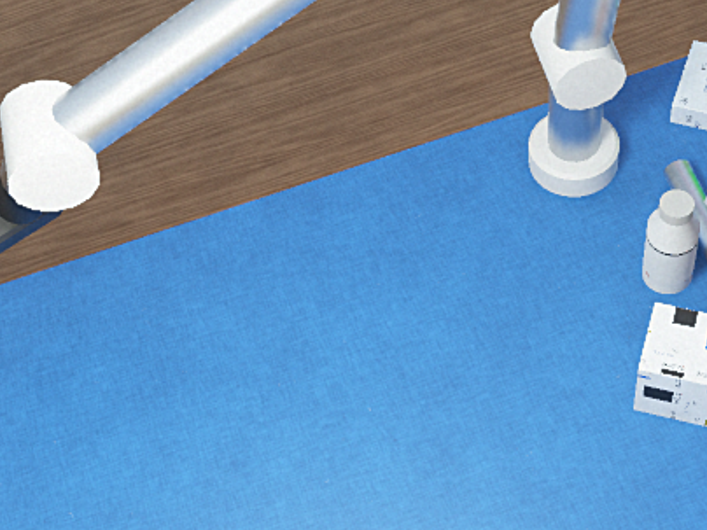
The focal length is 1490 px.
Which of the surface at column 637, row 469 and the surface at column 181, row 69 is the camera farther from?
The surface at column 637, row 469

Which has the larger distance to the camera, the bottle located at column 671, row 244 or the surface at column 123, row 58?
The bottle located at column 671, row 244

Guess how far the surface at column 695, row 240 is from the lens.
1.3 meters

For the log: distance between the bottle located at column 671, row 244 and the surface at column 637, row 469?
0.2 meters

